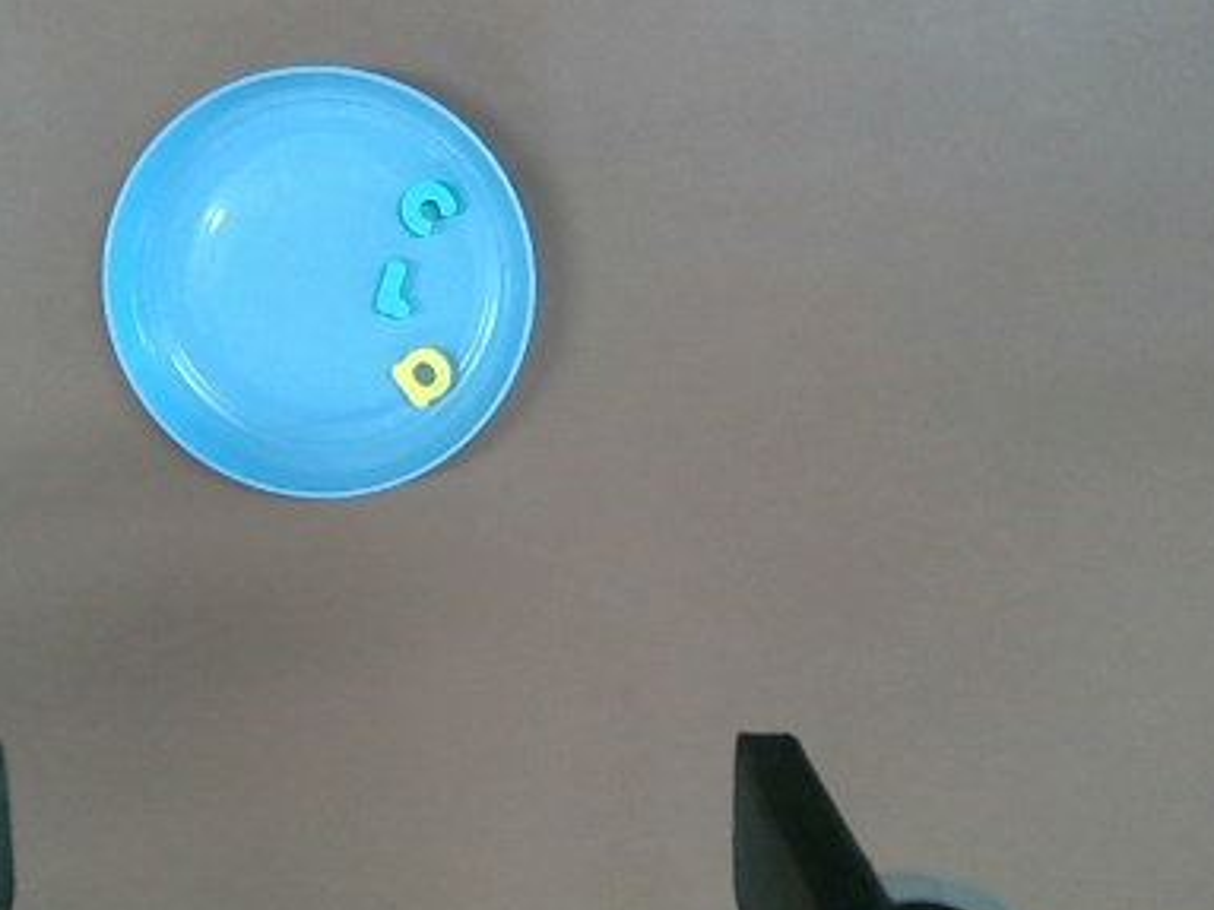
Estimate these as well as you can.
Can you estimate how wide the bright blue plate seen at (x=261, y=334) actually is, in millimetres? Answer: 195
